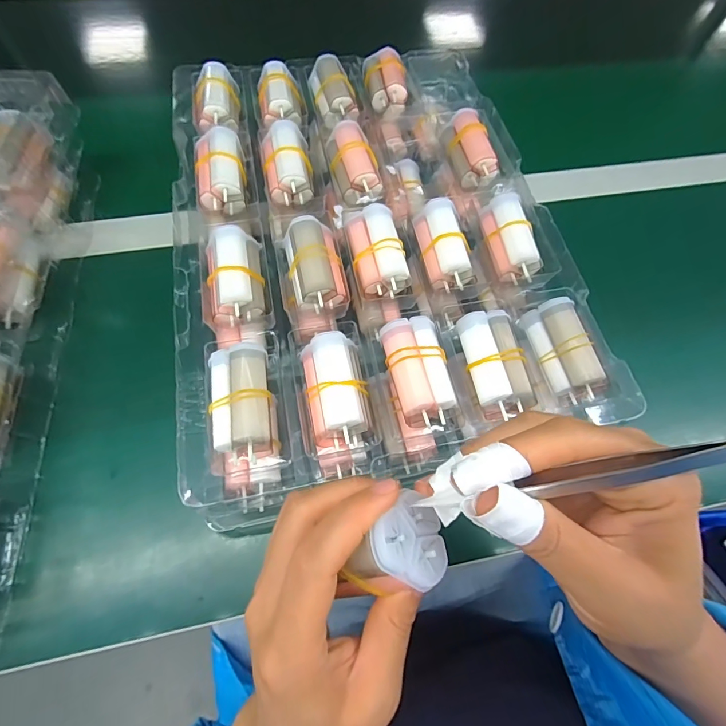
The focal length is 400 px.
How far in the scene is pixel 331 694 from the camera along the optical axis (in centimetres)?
15.1

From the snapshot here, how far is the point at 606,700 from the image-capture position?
0.195 meters

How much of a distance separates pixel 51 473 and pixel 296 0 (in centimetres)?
145.0

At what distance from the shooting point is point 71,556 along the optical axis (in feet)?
0.817

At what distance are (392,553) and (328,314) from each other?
192 mm

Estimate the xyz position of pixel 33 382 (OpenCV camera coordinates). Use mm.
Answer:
(-238, 14, 288)

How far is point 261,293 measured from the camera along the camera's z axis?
0.277 m

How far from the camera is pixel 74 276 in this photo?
1.090 feet

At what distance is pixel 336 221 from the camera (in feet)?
0.975

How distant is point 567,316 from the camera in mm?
261

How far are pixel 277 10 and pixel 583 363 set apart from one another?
1415 millimetres

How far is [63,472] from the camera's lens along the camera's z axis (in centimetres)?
27.2

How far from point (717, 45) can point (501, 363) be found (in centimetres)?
249.9

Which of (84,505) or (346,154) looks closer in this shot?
(84,505)

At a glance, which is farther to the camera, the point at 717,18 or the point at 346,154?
the point at 717,18

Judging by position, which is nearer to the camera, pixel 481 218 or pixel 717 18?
pixel 481 218

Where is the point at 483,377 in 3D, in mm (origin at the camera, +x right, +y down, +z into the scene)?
(75, 9, 249)

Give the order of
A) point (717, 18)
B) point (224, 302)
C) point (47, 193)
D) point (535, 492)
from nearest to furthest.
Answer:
point (535, 492)
point (224, 302)
point (47, 193)
point (717, 18)

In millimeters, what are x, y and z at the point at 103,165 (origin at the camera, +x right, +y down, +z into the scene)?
(-646, -493, 995)

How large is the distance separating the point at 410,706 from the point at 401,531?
0.133 meters

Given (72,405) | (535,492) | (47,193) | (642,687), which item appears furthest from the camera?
(47,193)

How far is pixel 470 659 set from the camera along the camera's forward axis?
0.250m

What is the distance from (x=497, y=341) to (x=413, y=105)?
0.274 m
